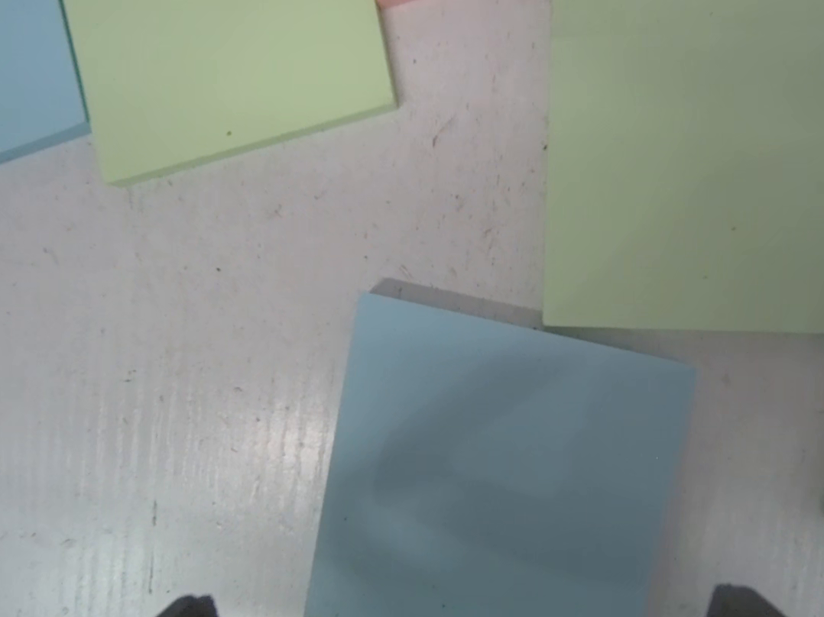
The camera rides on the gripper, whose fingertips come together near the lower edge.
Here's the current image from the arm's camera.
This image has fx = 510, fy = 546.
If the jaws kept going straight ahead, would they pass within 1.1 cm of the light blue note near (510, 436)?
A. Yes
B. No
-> B
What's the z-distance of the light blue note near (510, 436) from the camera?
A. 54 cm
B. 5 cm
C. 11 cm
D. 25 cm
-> C
